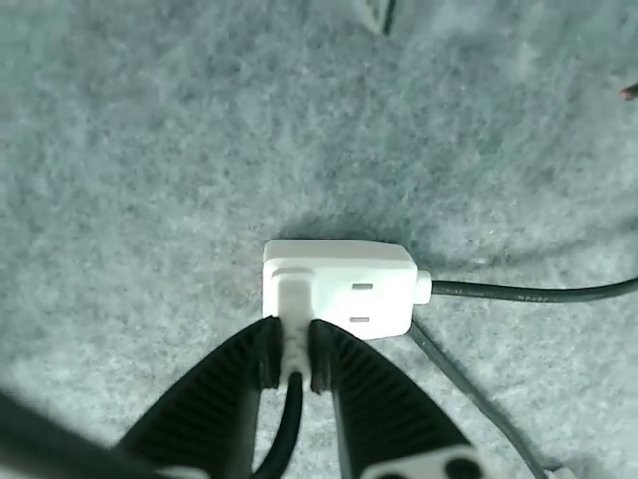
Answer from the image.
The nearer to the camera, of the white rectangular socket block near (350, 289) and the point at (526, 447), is the white rectangular socket block near (350, 289).
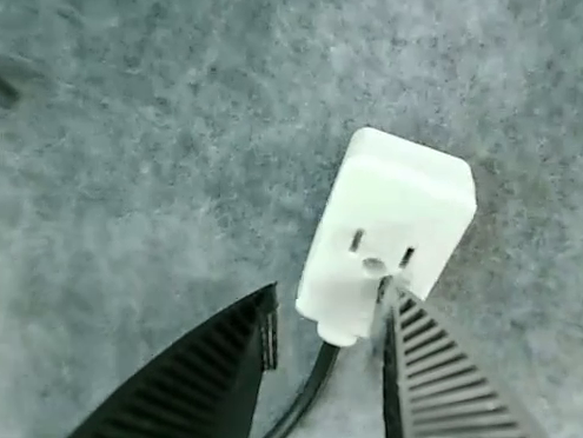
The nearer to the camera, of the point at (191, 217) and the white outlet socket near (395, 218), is the white outlet socket near (395, 218).
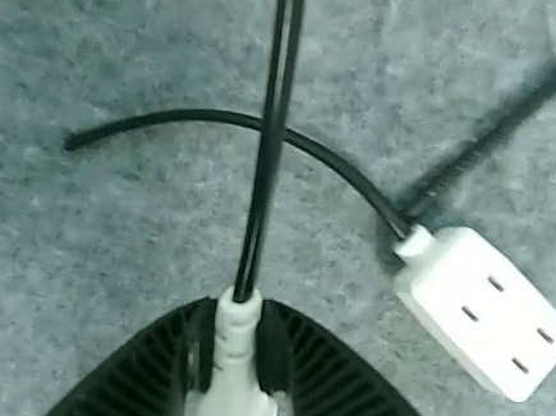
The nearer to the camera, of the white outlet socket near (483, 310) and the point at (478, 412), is the white outlet socket near (483, 310).
